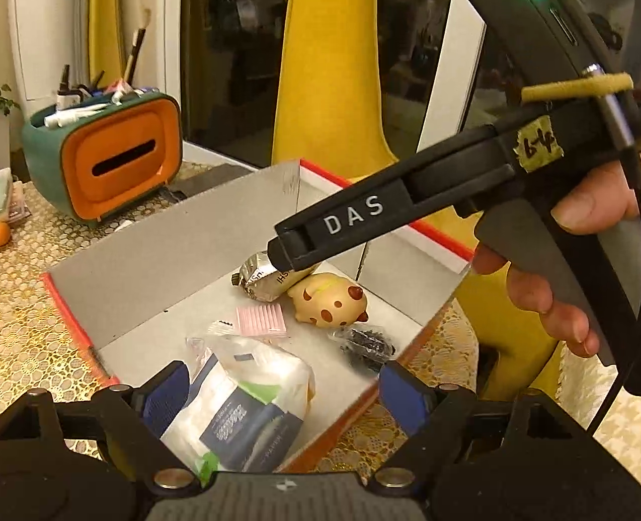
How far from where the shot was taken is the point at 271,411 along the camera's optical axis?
20.1 cm

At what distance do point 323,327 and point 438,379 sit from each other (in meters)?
0.124

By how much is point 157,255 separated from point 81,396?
0.467ft

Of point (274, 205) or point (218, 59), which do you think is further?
point (218, 59)

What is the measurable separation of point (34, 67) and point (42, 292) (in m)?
1.384

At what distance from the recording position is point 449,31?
2.544 feet

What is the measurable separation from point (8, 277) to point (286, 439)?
38.8 cm

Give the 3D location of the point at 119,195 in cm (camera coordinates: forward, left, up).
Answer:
(43.3, 25.7, 8.7)

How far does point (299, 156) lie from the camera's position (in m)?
0.562

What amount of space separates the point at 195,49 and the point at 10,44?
877 mm

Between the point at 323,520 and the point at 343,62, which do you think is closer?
the point at 323,520

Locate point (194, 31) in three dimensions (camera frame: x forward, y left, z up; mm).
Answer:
(1356, 520, 1004)

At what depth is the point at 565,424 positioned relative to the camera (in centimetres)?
7.2

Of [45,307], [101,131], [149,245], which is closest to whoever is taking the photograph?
[149,245]

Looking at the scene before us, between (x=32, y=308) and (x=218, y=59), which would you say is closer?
(x=32, y=308)

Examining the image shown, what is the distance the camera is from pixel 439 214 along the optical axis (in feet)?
2.017

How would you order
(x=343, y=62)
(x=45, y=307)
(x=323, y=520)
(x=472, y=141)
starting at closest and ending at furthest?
(x=323, y=520) → (x=472, y=141) → (x=45, y=307) → (x=343, y=62)

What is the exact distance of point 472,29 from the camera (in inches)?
29.32

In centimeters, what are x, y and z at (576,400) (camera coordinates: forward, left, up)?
(44.4, -39.4, -20.3)

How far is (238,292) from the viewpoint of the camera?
377mm

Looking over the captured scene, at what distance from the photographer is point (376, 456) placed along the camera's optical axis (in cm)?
26.9

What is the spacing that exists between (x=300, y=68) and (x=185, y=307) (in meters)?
0.371

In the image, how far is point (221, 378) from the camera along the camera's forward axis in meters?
0.225
